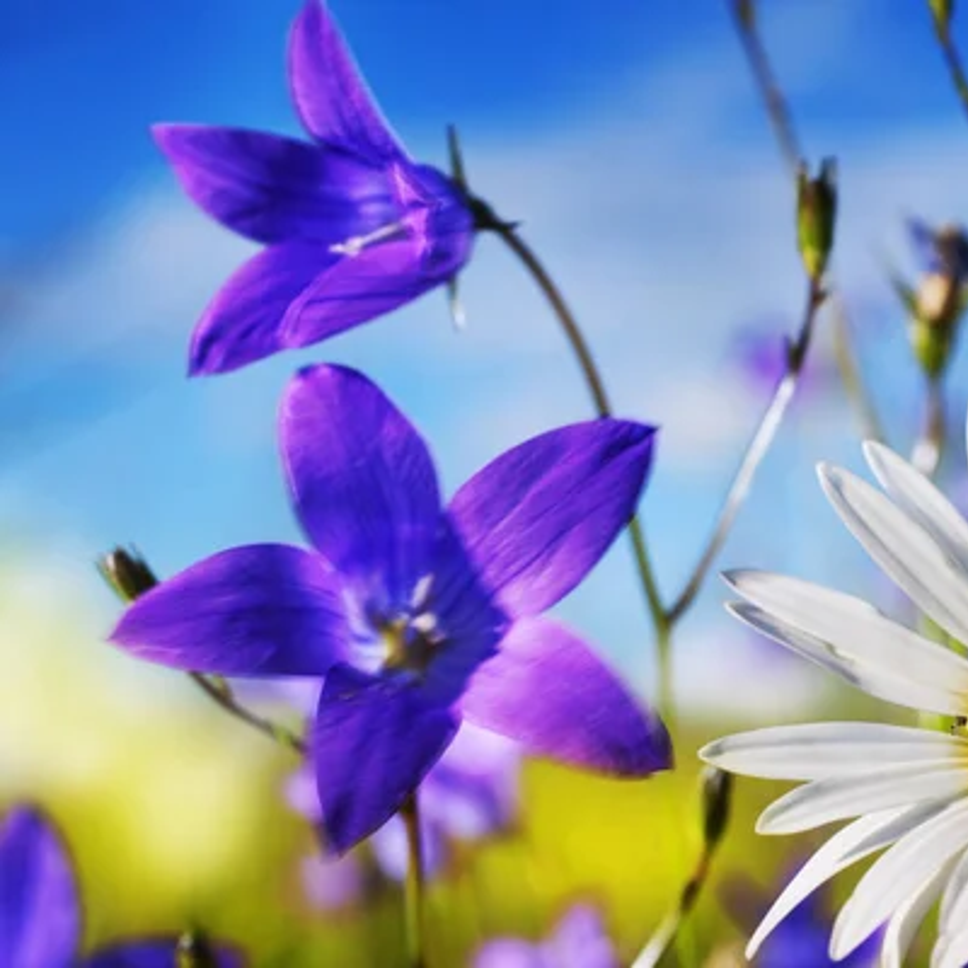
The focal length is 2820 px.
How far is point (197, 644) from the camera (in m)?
0.170
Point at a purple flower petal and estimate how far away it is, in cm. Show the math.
Pixel: (361, 485)
Edges: (315, 366), (405, 606)
Size in pixels = √((405 − 315)² + (606 − 366)²) = 256 px
Actual size ≈ 1.6 cm
Distance from the camera = focal length × actual size ÷ size in pixels = 2820 × 1.6 ÷ 256 = 17.6 cm
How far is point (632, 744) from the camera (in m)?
0.161
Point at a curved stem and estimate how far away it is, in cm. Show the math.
Pixel: (753, 451)
Edges: (676, 620), (821, 286)
Size in pixels = √((821 − 676)² + (620 − 286)²) = 364 px
Actual size ≈ 2.6 cm
Distance from the camera = focal length × actual size ÷ size in pixels = 2820 × 2.6 ÷ 364 = 20.1 cm
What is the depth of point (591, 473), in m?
0.170
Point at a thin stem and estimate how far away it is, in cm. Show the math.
Pixel: (598, 410)
Edges: (511, 226), (671, 719)
Size in pixels = √((671 − 511)² + (719 − 226)²) = 518 px
Actual size ≈ 3.6 cm
Distance from the camera = focal length × actual size ÷ size in pixels = 2820 × 3.6 ÷ 518 = 19.6 cm
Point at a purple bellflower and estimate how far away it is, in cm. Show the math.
Pixel: (417, 598)
Edges: (141, 598), (577, 584)
Size in pixels = √((577 − 141)² + (598 − 584)²) = 436 px
Actual size ≈ 2.7 cm
Distance from the camera = focal length × actual size ÷ size in pixels = 2820 × 2.7 ÷ 436 = 17.5 cm
